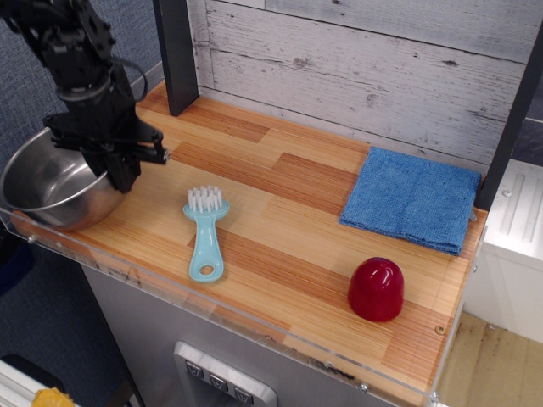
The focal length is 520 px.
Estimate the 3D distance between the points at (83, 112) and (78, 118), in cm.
1.0
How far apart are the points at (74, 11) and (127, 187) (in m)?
0.160
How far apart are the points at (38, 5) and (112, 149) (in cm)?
14.6
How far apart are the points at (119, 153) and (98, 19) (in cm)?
10.3
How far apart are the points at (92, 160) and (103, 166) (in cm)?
1.4
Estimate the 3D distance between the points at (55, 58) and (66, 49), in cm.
1.1
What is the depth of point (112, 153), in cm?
40.9
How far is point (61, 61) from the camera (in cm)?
34.6
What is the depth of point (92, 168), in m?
0.427
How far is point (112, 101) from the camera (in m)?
0.391
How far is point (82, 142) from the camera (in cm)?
41.7
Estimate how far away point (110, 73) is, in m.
0.382
